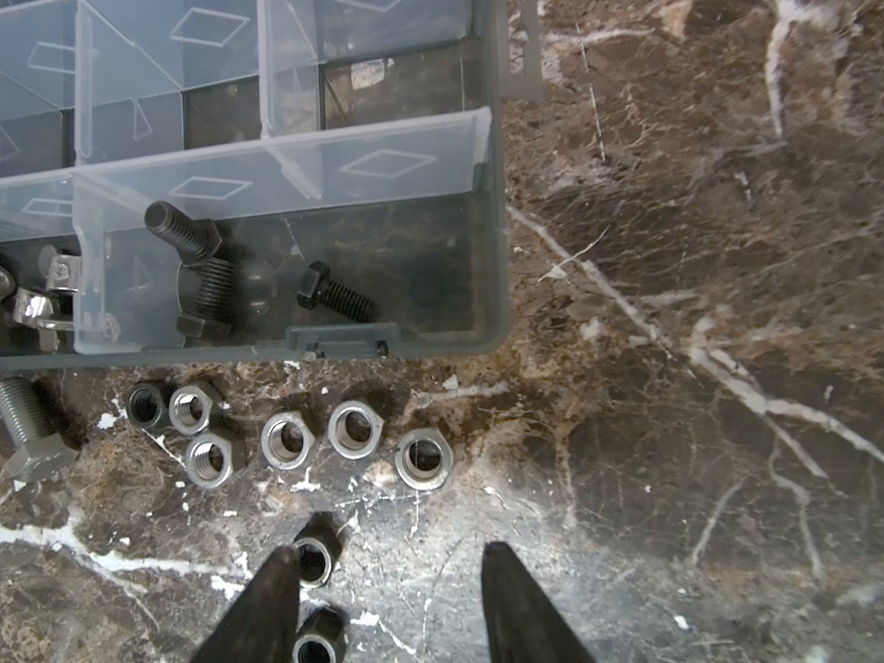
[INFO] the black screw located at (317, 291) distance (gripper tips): 10.5 cm
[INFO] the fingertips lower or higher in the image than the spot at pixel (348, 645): Higher
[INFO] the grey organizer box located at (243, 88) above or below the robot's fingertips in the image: Above
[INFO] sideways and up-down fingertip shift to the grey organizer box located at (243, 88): Left by 7.1 cm / up by 10.6 cm
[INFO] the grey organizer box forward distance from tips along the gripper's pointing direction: 16.6 cm
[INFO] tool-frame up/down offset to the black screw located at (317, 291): Up by 3.1 cm
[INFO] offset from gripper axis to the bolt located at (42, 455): Left by 16.4 cm / down by 4.0 cm
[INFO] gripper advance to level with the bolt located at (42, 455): 8.3 cm
